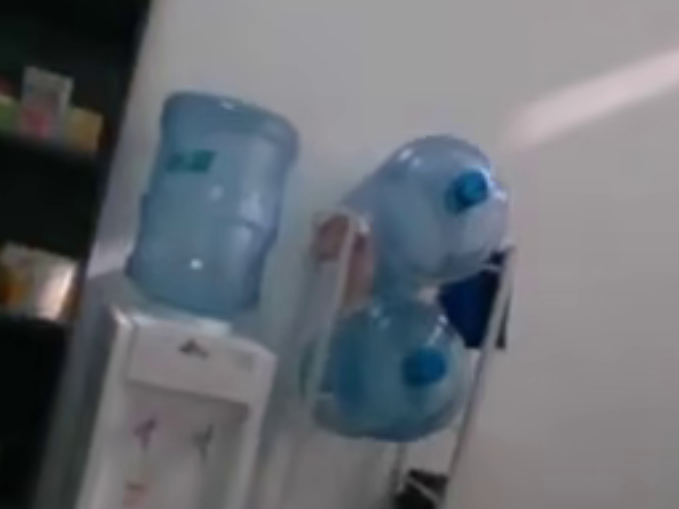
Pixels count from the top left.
What's the distance from my viewpoint to pixel (456, 299)? Measure in metres. Answer: ~1.81 metres.
Tell me the distance between the camera and pixel (408, 30). Measure in metres. Answer: ~2.05 metres.
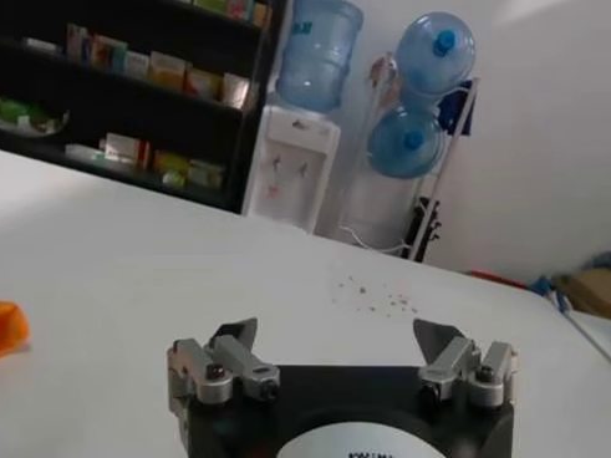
What's the distance from my viewpoint to pixel (27, 140)? Measure in metres. Answer: ~1.75 metres.
Tell me the distance between the camera and pixel (558, 35). Measure in metres. Answer: ~1.70 metres.
